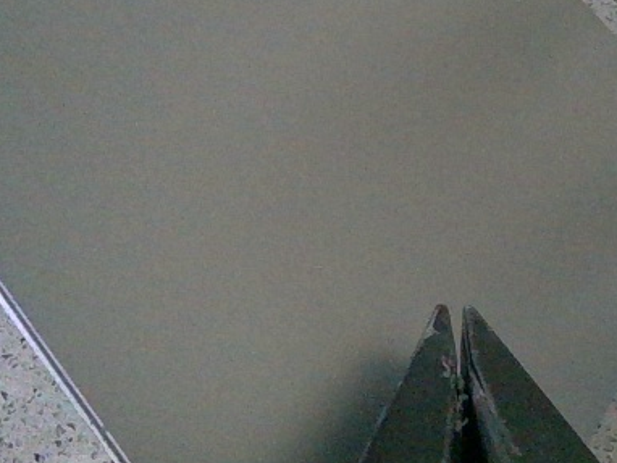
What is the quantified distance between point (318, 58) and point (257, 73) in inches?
0.69

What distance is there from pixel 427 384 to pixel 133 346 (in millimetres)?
51

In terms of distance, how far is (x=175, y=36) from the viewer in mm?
131

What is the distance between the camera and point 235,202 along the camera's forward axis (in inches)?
4.69

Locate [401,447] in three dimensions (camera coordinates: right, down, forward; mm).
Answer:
(10, 23, 70)

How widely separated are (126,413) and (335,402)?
33 mm

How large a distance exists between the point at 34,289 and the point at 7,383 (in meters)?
0.10

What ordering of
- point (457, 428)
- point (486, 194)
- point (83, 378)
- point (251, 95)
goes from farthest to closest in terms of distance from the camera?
point (486, 194) → point (251, 95) → point (83, 378) → point (457, 428)

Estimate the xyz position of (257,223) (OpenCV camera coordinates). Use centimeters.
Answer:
(-0.9, -0.2, 11.9)

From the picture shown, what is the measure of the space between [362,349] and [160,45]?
0.07 meters

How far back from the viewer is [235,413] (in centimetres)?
10.6

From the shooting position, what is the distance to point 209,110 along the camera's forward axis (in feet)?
0.41

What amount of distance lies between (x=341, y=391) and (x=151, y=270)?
0.125 feet

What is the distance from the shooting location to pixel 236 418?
0.347ft

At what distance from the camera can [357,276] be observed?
121 millimetres

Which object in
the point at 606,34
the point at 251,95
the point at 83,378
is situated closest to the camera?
the point at 83,378

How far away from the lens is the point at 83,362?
0.345 feet

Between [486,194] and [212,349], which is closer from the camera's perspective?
[212,349]

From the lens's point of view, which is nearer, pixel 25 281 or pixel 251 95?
pixel 25 281

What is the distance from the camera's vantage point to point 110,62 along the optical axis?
4.94 inches

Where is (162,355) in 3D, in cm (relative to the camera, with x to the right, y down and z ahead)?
(-2.3, 2.0, 10.8)

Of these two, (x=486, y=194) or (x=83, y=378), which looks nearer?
(x=83, y=378)

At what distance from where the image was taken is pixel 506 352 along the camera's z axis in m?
0.09
